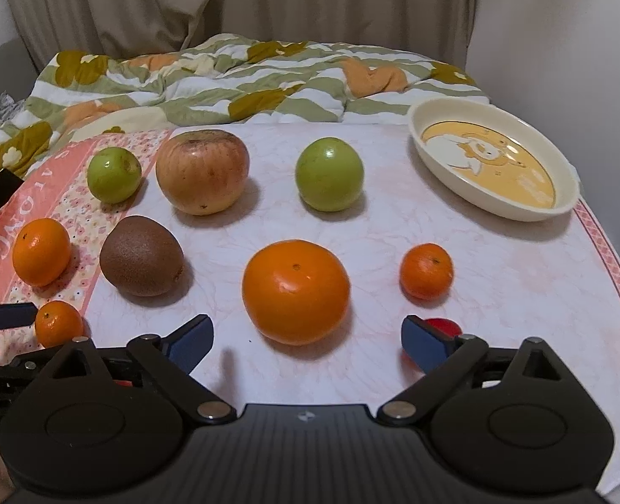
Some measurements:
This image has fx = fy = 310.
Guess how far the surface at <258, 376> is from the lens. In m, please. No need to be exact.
Close to 0.17 m.
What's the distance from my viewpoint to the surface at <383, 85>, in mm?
That's 797 mm.
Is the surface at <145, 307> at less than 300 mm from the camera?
Yes
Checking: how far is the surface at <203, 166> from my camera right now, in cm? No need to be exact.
It's about 20 cm away.
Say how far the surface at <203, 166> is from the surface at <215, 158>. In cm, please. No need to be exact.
Somewhere around 1 cm.
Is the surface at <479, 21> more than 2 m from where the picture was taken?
No
